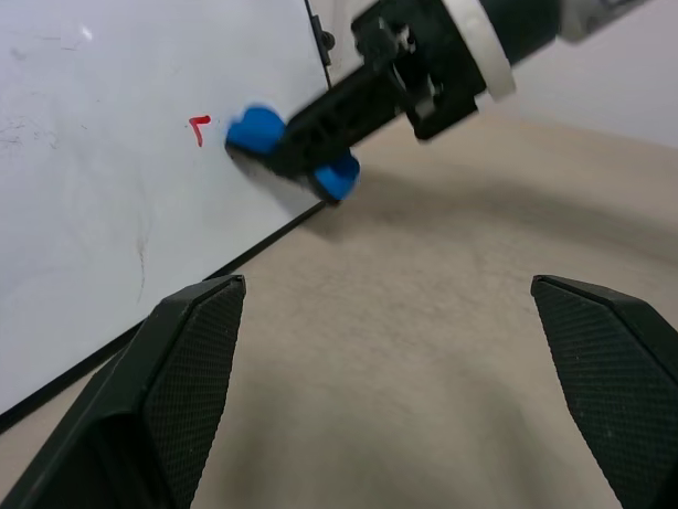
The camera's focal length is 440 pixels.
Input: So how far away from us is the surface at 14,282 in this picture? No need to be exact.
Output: roughly 14 cm
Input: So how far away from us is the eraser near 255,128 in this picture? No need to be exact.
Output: roughly 21 cm
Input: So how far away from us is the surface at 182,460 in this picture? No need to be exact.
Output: roughly 7 cm
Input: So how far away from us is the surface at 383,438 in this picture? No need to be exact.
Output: roughly 15 cm
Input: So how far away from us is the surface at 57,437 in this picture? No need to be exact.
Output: roughly 6 cm
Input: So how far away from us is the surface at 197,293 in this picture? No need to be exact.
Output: roughly 9 cm
